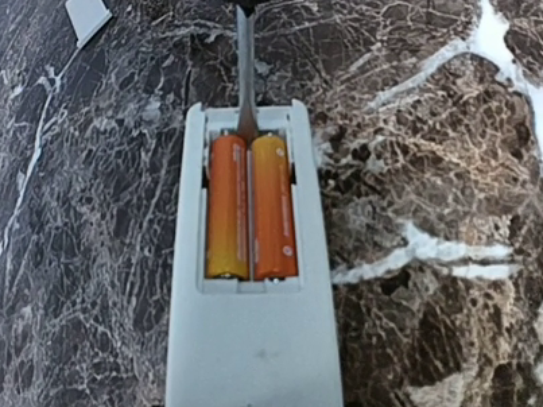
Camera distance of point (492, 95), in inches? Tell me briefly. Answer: Point (492, 95) is at a depth of 4.8 inches.
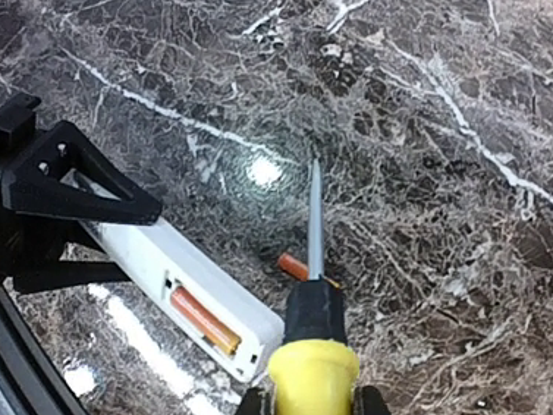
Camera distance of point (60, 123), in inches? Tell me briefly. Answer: Point (60, 123) is at a depth of 10.2 inches.
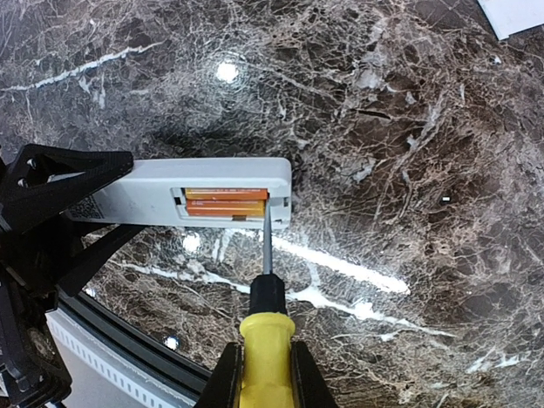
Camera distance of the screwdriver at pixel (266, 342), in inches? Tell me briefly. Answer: The screwdriver at pixel (266, 342) is at a depth of 3.4 inches.
